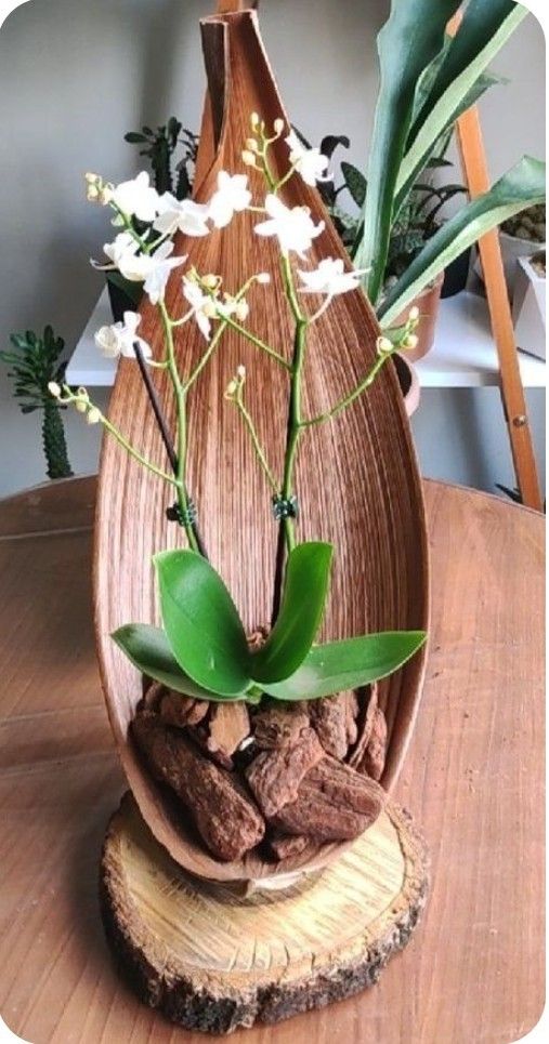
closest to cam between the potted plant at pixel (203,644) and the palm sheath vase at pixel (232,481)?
potted plant
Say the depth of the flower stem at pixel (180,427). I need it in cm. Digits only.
83.4
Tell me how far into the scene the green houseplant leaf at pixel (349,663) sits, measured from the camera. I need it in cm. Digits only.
88.3
